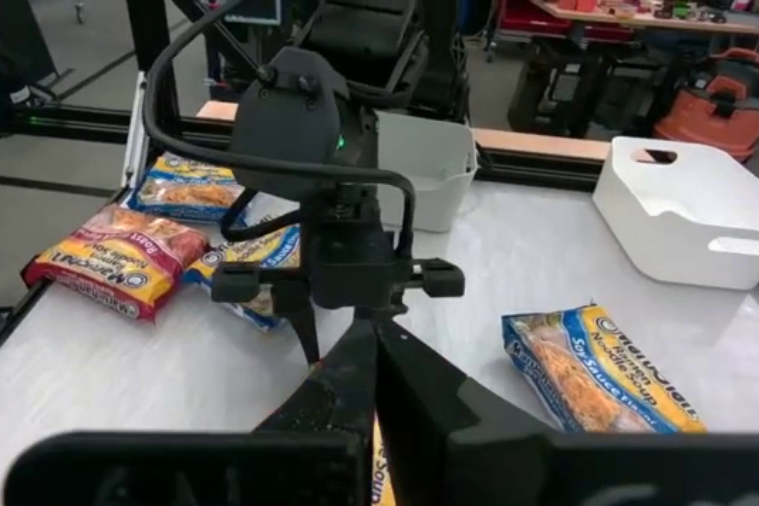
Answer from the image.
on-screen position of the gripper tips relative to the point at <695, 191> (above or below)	below
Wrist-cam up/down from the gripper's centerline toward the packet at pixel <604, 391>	down
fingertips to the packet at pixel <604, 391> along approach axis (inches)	7
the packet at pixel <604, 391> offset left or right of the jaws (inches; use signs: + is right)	+8
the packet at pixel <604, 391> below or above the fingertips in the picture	below
